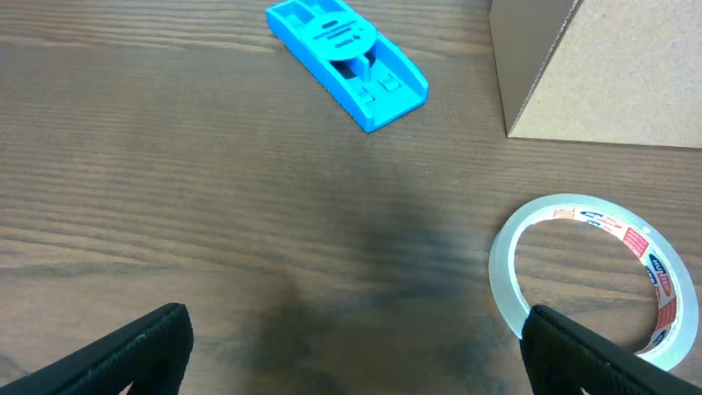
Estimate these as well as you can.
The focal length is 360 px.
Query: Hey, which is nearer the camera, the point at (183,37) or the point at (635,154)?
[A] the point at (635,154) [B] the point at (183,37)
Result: A
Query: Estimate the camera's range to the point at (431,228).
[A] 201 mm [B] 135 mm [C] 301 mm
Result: A
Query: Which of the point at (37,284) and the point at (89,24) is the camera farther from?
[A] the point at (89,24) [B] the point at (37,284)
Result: A
